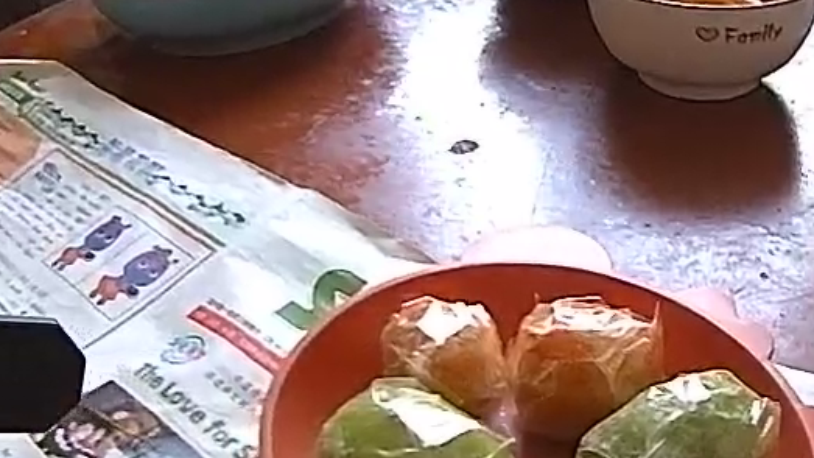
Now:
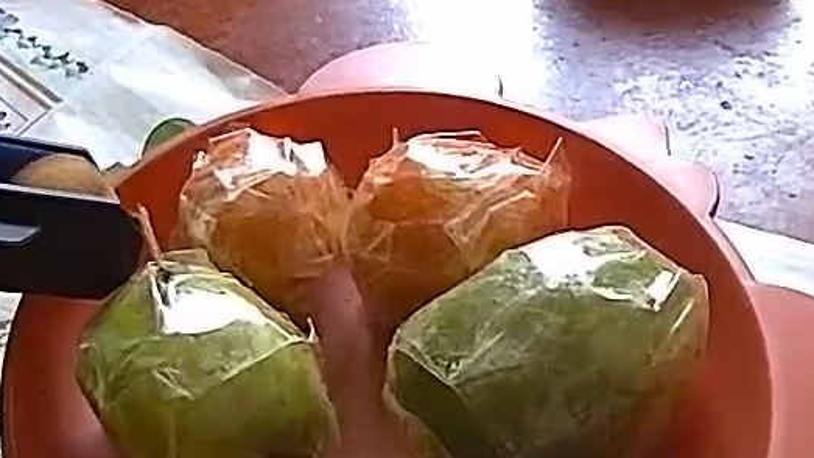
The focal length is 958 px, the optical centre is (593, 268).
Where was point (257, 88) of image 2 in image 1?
[403, 249]
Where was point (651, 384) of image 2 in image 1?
out of view
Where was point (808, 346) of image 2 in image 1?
out of view
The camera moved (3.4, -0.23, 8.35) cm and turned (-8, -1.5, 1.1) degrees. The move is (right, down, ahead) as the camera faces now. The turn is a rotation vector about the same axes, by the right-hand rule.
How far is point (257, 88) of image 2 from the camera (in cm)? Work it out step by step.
Same point in image 1: (403, 249)
Lens distortion: too large to triangulate
Depth by eye ≈ 25.3 cm
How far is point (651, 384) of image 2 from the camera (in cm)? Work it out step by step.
Same point in image 1: out of view, so can't triangulate
Depth by eye ≈ 14.1 cm
